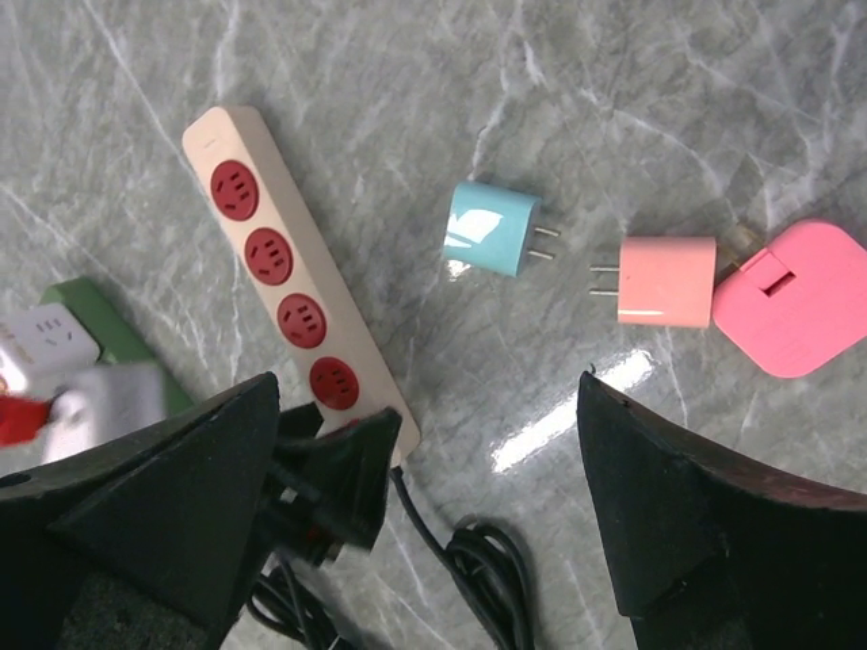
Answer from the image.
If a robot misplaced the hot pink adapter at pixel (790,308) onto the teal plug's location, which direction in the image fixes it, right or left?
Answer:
right
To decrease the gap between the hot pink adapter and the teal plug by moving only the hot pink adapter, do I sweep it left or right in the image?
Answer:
left
